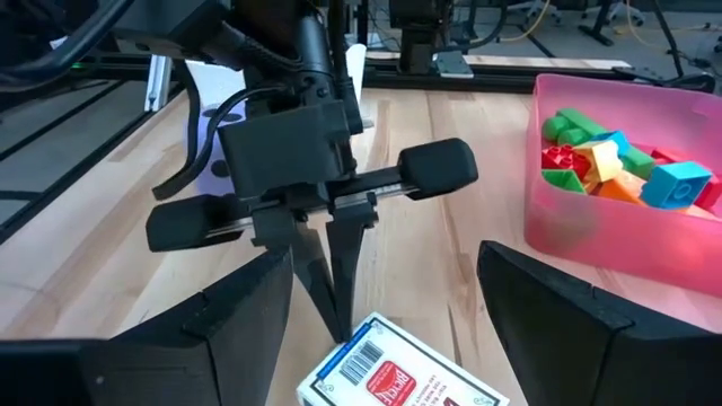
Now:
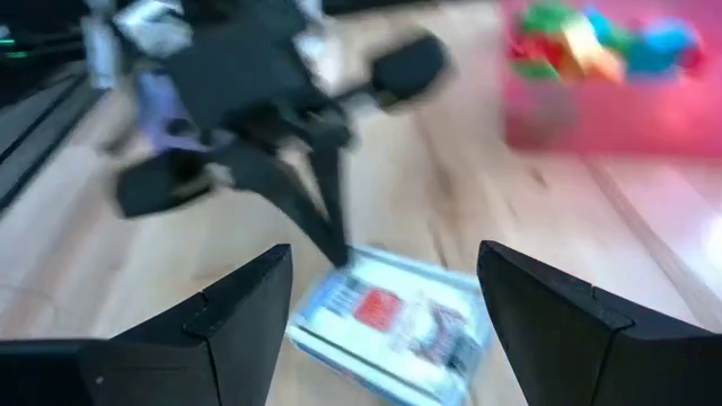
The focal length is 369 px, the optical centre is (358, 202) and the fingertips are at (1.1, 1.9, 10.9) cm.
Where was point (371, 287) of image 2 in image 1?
[385, 357]
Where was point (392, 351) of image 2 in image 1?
out of view
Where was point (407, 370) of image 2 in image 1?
out of view
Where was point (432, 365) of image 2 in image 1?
out of view
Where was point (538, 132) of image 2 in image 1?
[558, 237]
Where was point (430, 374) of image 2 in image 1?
out of view
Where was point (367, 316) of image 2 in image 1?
[378, 388]
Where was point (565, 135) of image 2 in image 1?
[583, 245]
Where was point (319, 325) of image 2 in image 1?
[332, 389]
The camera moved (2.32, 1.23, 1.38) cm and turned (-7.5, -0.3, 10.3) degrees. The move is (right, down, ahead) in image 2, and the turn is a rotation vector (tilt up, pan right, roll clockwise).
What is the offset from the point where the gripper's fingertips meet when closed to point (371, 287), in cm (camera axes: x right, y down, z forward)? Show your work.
In image 1: (385, 357)
Lens distortion: small
Without the rotation = (385, 357) rotated by (7.5, 0.3, -10.3) degrees = (408, 296)
Parallax in x = 408 - 371 = 37 px
Pixels from centre = 408 - 358 = 50 px
Depth = (focal length × move right - pixels from centre × move ahead) / parallax = (369 × 2.32 - 50 × 1.38) / 37 = (856.08 - 69) / 37 = 787.08 / 37 = 21.3 cm
Right of the camera = (x - centre x) × depth / focal length = (371 - 358) × 21.3 / 369 = 0.8 cm
Down from the camera = (y - centre y) × depth / focal length = (287 - 202) × 21.3 / 369 = 4.9 cm
Offset = (right, down, depth) - fingertips = (0.8, 4.9, 21.3) - (1.1, 1.9, 10.9) = (-0.3, 3.0, 10.4) cm
Between the fingers? no
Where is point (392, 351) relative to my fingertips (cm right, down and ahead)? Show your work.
In image 1: out of view, so can't triangulate
Estimated depth ≈ 18.4 cm
Right of the camera = (x - centre x) × depth / focal length = (392 - 358) × 18.4 / 369 = 1.7 cm
Down from the camera = (y - centre y) × depth / focal length = (351 - 202) × 18.4 / 369 = 7.4 cm
Offset = (right, down, depth) - fingertips = (1.7, 7.4, 18.4) - (1.1, 1.9, 10.9) = (0.6, 5.5, 7.5) cm
Between the fingers? no
